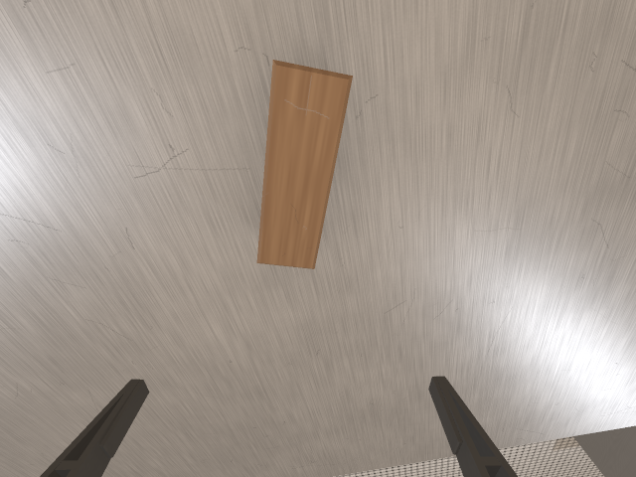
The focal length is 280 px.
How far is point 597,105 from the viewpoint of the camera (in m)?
0.130

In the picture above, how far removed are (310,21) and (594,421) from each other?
419mm

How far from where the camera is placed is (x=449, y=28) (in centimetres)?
11.2

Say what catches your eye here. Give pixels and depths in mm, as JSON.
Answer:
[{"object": "block", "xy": [299, 161], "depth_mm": 104}]

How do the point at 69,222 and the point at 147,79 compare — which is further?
the point at 69,222

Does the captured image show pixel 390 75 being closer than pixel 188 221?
Yes

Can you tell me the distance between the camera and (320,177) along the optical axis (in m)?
0.107

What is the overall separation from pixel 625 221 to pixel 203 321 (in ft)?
0.863

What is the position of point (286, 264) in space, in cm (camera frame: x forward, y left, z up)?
(12.5, 1.4, -1.2)

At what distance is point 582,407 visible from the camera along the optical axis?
0.260 meters

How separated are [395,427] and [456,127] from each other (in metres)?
0.260

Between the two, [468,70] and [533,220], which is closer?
[468,70]

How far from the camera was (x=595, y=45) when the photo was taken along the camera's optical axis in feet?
0.388

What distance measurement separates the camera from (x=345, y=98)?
9.5 centimetres

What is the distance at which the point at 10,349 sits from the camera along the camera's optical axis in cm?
18.1

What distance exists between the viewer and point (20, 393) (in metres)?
0.202

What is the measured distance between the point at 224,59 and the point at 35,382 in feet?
0.833

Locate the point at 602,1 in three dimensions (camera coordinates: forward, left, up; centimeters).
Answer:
(11.1, -11.4, 9.5)
